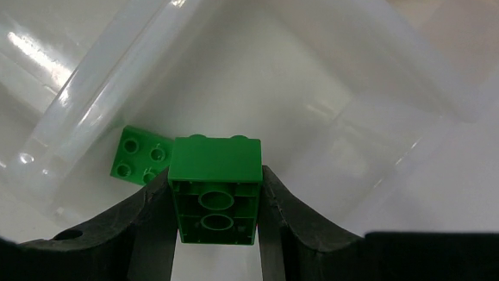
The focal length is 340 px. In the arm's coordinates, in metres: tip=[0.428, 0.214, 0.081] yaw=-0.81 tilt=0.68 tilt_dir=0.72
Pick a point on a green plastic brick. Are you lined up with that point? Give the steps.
Green plastic brick: at (215, 171)
Spot straight below the gripper: (218, 172)
Error right in the picture ≈ 0.000 m
Error up in the picture ≈ 0.010 m
Picture right, in the arm's axes = (cos(yaw), sin(yaw)) = (cos(-0.81), sin(-0.81)) = (0.689, -0.724)
Picture up, in the arm's axes = (-sin(yaw), cos(yaw)) = (0.724, 0.689)
Move = error right * picture right + error up * picture up = 0.000 * (0.689, -0.724) + 0.010 * (0.724, 0.689) = (0.007, 0.007) m
Target = tip + move = (0.428, 0.214) + (0.007, 0.007) = (0.435, 0.221) m
Distance to move = sqrt(0.007^2 + 0.007^2) = 0.010 m
Lined up (within 0.02 m)? 0.010 < 0.02, so yes
